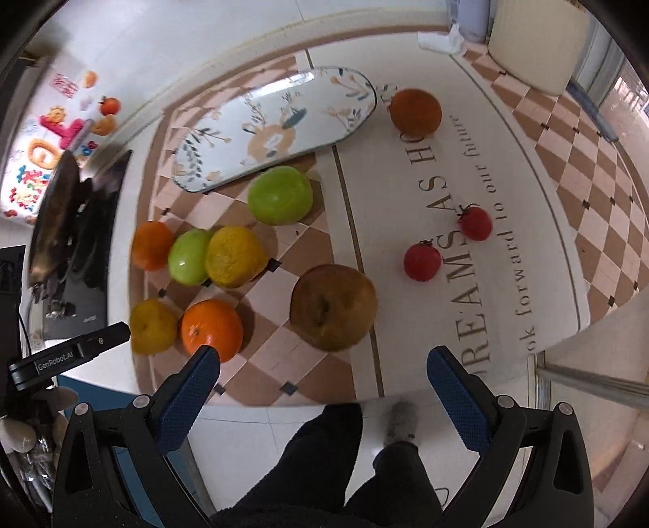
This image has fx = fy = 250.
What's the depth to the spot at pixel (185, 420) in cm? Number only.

7.1

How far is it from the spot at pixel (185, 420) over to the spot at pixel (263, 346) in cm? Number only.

16.3

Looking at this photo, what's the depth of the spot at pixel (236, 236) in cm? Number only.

20.5

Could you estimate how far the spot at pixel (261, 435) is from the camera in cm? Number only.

98.6

